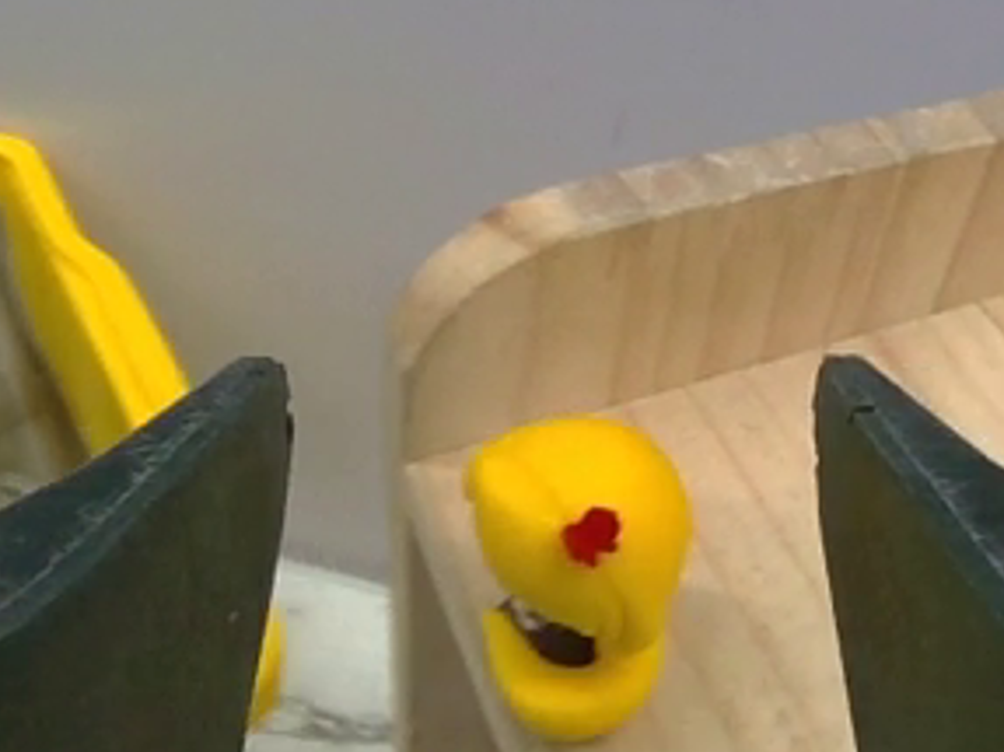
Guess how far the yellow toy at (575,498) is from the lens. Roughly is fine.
21 centimeters

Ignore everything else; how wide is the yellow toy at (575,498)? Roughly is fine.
3 centimeters

